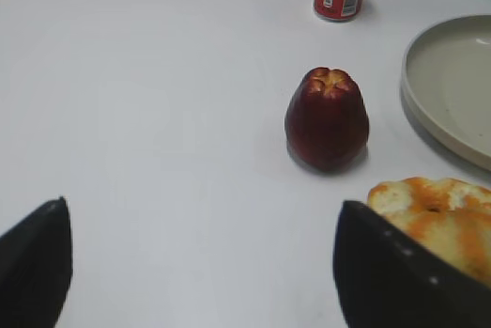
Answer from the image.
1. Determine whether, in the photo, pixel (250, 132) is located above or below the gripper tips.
Above
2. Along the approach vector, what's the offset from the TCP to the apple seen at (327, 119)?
24 centimeters
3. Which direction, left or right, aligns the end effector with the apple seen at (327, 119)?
Right
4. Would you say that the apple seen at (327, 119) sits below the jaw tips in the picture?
No
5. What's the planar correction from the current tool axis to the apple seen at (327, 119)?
Right by 11 centimeters, down by 7 centimeters
